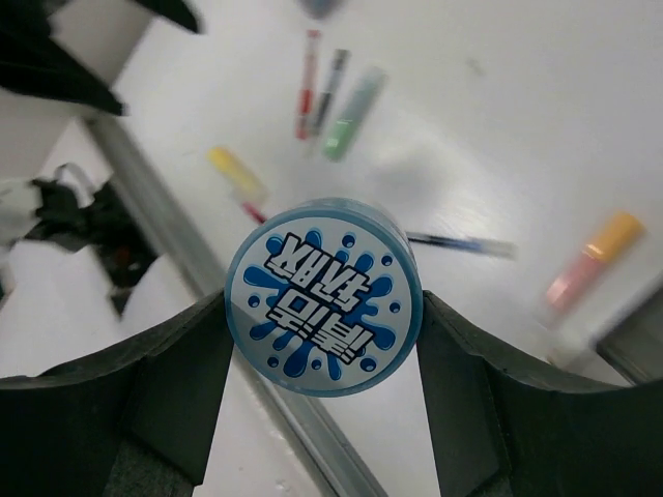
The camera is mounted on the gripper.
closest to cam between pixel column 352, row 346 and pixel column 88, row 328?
pixel column 352, row 346

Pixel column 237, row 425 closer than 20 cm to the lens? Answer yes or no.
no

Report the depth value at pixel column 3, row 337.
approximately 82.1 cm

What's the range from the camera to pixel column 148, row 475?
approximately 8.2 cm

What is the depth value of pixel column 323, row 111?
approximately 51.2 cm

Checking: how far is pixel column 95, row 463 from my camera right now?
approximately 6.6 cm

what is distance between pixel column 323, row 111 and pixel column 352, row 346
approximately 43.2 cm

